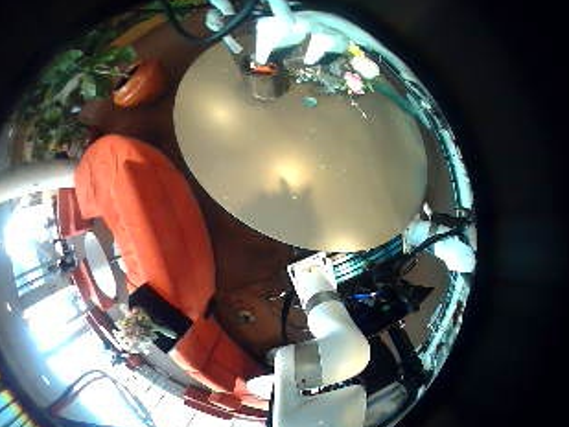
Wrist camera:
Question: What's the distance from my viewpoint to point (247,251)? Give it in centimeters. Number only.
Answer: 106.6

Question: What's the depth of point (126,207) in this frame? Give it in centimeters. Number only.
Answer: 38.1

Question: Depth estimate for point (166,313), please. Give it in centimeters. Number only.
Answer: 38.2

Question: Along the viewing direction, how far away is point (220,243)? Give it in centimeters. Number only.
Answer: 104.1

